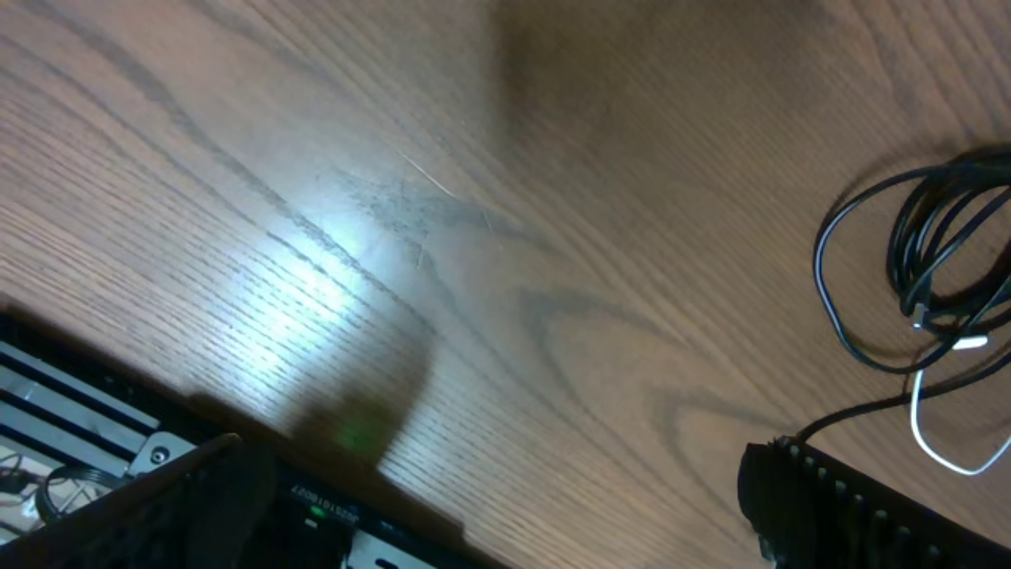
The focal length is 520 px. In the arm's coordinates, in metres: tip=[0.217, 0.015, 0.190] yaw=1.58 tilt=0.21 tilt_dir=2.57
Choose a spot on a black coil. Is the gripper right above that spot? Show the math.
Black coil: pixel (932, 261)
Where the gripper would land: (466, 245)
Gap right in the picture ≈ 0.279 m
Gap up in the picture ≈ -0.009 m
Picture right, in the arm's axes = (cos(yaw), sin(yaw)) = (cos(1.58), sin(1.58)) = (-0.009, 1.000)
Picture up, in the arm's axes = (-sin(yaw), cos(yaw)) = (-1.000, -0.009)
Move = gap right × picture right + gap up × picture up = 0.279 × (-0.009, 1.000) + (-0.009) × (-1.000, -0.009) = (0.006, 0.279) m
New position = tip + move = (0.217, 0.015) + (0.006, 0.279) = (0.223, 0.294) m
Length of the move = √(0.006² + 0.279²) = 0.279 m
Lined up (within 0.02 m)? 0.279 ≥ 0.02, so no
